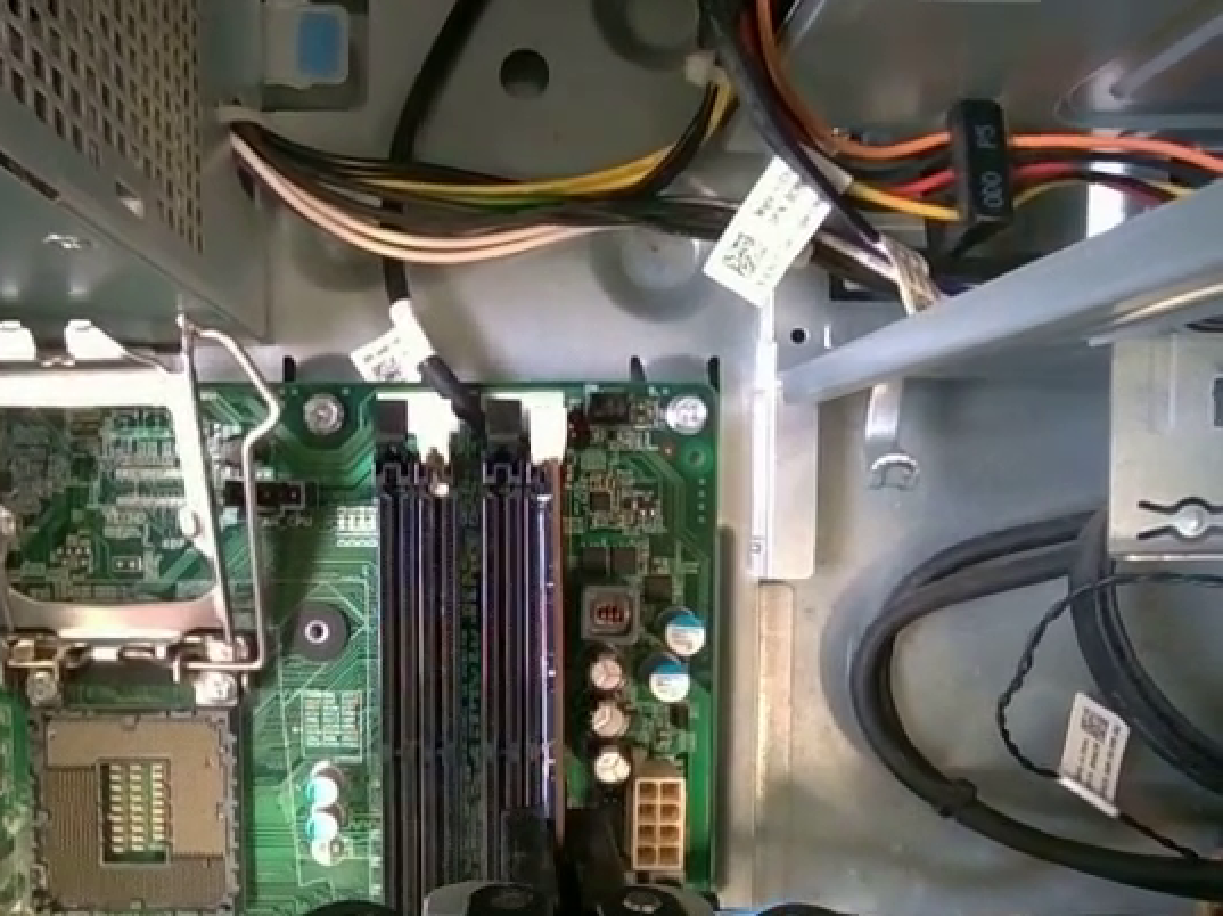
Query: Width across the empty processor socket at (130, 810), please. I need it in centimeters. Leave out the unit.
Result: 3.9
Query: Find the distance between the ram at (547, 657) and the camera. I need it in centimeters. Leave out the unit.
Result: 16.8
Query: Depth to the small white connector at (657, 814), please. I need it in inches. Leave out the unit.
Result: 6.8
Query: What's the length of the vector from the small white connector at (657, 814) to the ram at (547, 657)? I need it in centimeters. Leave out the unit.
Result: 3.8
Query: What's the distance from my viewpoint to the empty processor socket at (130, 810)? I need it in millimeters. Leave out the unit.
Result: 182
